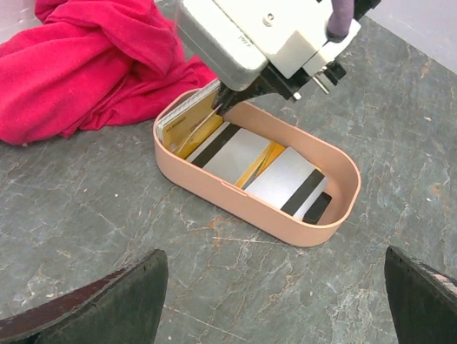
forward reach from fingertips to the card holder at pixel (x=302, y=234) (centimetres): 11
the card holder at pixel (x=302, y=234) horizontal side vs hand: right
